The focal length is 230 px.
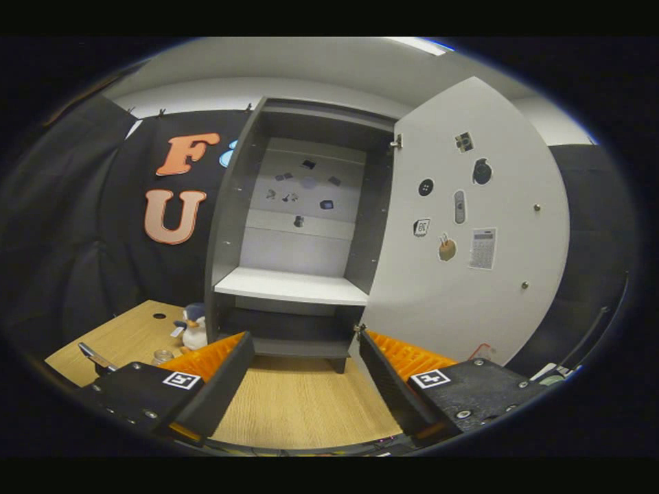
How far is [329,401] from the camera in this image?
465 mm

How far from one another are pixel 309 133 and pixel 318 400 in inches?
37.47

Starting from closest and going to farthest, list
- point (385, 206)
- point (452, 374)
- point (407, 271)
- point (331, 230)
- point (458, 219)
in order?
point (452, 374) → point (458, 219) → point (407, 271) → point (385, 206) → point (331, 230)

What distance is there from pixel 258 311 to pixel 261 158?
2.244 ft

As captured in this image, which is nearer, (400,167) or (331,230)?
(400,167)

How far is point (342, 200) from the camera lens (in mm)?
830

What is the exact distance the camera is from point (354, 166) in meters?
0.829

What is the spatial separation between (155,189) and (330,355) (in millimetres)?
1191

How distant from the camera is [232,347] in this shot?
116 millimetres

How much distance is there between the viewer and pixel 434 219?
0.338m

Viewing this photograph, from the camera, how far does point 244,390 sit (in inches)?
17.82

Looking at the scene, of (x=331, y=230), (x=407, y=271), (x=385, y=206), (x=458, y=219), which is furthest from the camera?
(x=331, y=230)

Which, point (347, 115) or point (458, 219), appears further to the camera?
point (347, 115)

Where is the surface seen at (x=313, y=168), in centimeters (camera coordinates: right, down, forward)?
(-5.6, -34.3, 79.3)

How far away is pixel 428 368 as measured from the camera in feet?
0.289

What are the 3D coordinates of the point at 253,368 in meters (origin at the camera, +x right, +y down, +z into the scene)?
(-0.229, 0.436, 0.565)

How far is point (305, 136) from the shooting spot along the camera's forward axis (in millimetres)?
703

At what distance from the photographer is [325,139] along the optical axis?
28.61 inches

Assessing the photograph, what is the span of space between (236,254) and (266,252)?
128mm

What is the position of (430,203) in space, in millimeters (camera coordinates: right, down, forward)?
(181, -88, 358)

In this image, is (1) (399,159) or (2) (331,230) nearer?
(1) (399,159)

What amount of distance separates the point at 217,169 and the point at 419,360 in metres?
1.129

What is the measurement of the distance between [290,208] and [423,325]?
2.074 ft
